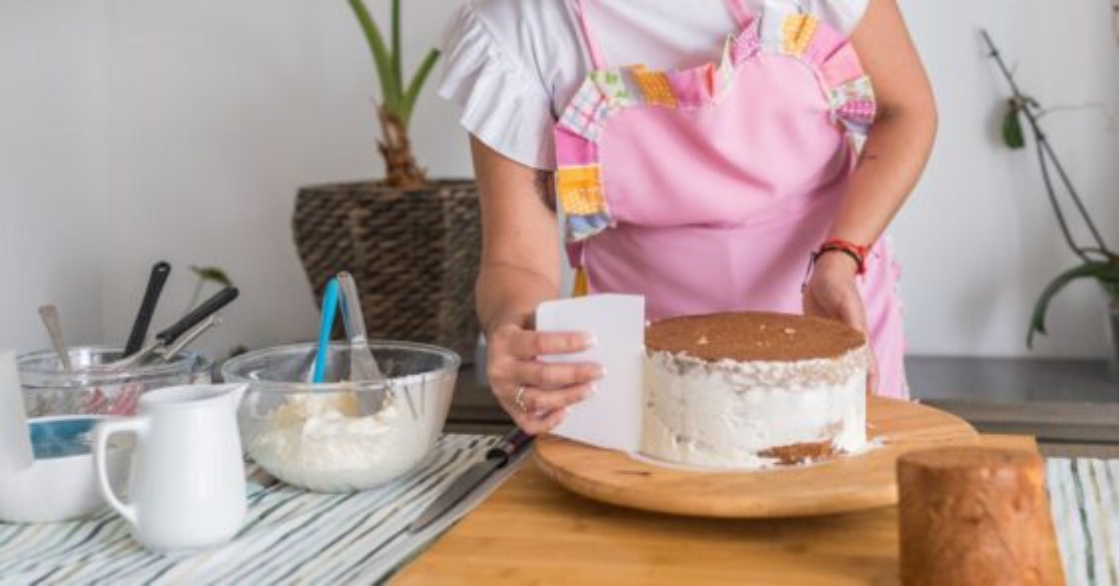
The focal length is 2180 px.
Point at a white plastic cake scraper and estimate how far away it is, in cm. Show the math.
Location: (615, 361)
Endpoints: (595, 295), (615, 449)
Apparent span = sqrt((615 - 595)^2 + (449 - 295)^2) = 155 px
Actual span: about 13.4 cm
Depth = focal length * actual span / apparent span = 2180 * 13.4 / 155 = 188.5 cm
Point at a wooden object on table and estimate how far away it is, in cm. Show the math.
Location: (758, 485)
Endpoints: (547, 473), (974, 441)
Apparent span = sqrt((974 - 547)^2 + (473 - 441)^2) = 428 px
Actual span: about 34.9 cm
Depth = focal length * actual span / apparent span = 2180 * 34.9 / 428 = 177.8 cm
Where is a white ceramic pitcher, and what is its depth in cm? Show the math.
Location: (182, 467)
Endpoints: (174, 551), (190, 385)
Apparent span = sqrt((190 - 174)^2 + (551 - 385)^2) = 167 px
Actual span: about 13.2 cm
Depth = focal length * actual span / apparent span = 2180 * 13.2 / 167 = 172.3 cm
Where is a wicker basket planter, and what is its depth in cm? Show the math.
Location: (397, 256)
Endpoints: (300, 190), (473, 305)
Apparent span = sqrt((473 - 300)^2 + (305 - 190)^2) = 208 px
Actual span: about 29.1 cm
Depth = focal length * actual span / apparent span = 2180 * 29.1 / 208 = 305.0 cm
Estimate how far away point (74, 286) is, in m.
3.459
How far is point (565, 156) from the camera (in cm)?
221.2
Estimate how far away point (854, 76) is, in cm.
224.5
